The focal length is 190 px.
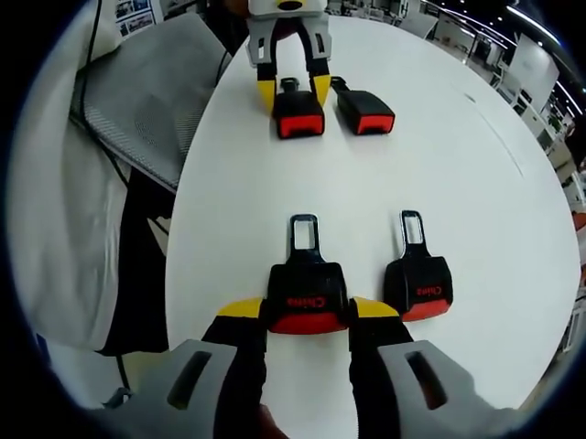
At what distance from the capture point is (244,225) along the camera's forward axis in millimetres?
158

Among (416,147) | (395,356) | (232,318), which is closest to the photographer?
(395,356)

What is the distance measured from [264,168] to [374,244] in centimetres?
12.4

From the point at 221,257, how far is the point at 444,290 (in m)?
0.173

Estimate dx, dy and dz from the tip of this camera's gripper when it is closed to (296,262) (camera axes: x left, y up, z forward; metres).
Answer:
(0.006, 0.031, 0.011)

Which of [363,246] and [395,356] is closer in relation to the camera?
[395,356]

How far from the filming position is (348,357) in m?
0.111

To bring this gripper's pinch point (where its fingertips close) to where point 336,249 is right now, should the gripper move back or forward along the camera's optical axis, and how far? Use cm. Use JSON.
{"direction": "forward", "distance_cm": 2.3}

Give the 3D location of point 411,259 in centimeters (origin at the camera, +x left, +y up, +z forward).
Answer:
(-8.1, -2.9, 12.1)

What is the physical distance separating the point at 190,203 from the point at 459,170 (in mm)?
326

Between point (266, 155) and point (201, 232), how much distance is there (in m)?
0.101

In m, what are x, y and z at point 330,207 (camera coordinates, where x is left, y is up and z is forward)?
(-0.028, 0.010, 0.165)

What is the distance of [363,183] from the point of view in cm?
17.6

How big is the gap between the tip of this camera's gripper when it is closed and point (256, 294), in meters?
0.036

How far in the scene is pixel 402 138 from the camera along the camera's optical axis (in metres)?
0.209

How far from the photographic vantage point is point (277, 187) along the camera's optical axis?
0.175 metres

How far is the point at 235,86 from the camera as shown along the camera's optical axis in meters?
0.277

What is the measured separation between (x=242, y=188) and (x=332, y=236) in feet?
0.304

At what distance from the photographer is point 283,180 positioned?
0.586 ft

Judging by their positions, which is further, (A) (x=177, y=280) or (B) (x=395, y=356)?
(A) (x=177, y=280)

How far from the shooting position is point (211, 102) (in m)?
0.255

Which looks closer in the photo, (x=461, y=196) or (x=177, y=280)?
(x=177, y=280)

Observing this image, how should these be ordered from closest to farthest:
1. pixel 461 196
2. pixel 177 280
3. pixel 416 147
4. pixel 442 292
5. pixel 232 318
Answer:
pixel 232 318 < pixel 442 292 < pixel 177 280 < pixel 461 196 < pixel 416 147

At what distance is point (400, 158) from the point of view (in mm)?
192

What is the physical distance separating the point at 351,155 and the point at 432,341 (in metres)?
0.199

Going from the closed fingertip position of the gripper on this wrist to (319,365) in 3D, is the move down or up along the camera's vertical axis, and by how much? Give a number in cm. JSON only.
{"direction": "down", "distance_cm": 4.3}

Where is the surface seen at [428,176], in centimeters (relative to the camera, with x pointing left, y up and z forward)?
(-14.7, 4.8, 18.2)
